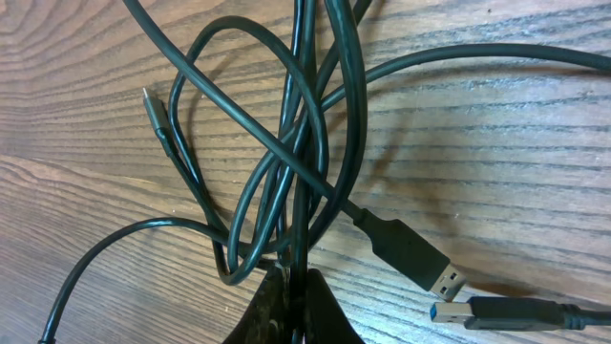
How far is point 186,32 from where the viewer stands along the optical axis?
177 millimetres

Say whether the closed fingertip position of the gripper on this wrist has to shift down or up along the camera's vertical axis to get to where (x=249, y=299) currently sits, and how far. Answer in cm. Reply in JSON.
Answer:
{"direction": "down", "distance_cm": 3.7}

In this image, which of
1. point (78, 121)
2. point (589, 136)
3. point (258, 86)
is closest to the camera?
point (589, 136)

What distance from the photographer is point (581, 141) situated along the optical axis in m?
0.113

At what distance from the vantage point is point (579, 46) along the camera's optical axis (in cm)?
11.1

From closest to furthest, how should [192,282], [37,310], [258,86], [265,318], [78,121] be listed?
[265,318] < [258,86] < [192,282] < [78,121] < [37,310]

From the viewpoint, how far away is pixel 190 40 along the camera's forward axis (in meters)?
0.176

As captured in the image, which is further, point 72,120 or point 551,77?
point 72,120

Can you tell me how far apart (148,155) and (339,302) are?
0.472ft

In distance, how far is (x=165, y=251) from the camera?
19.5 cm

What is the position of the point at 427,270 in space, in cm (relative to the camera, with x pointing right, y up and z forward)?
(4.2, -3.4, 10.3)

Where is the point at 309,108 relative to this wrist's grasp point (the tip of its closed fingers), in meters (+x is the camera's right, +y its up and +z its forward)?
(0.002, 0.054, 0.001)

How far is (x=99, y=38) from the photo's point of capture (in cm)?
20.5

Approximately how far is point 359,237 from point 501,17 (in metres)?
0.108

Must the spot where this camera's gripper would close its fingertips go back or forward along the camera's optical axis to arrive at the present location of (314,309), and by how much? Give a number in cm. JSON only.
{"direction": "back", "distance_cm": 2.8}

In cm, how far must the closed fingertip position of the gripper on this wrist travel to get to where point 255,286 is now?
8.5

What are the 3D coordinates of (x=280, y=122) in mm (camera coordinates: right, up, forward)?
(-11, 23, 150)

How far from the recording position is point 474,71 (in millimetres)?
124

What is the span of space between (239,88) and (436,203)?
11.4 centimetres

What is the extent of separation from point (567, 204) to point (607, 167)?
18 mm

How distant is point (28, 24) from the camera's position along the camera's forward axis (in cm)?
23.3

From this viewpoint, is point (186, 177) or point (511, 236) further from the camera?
point (186, 177)

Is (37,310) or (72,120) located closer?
(72,120)

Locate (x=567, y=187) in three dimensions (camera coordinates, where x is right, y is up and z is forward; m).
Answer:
(0.100, -0.007, 0.115)

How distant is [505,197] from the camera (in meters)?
0.123

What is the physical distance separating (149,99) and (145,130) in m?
0.024

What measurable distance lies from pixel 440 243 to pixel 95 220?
0.223 metres
